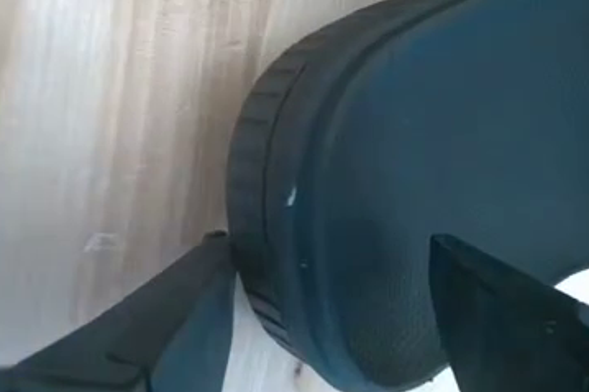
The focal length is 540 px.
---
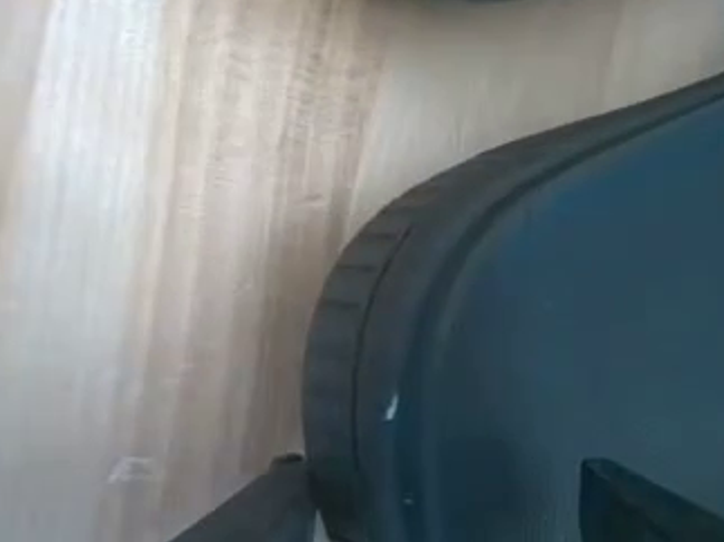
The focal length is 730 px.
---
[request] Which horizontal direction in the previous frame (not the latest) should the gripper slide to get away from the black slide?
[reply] left
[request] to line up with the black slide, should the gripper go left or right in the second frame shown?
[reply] right
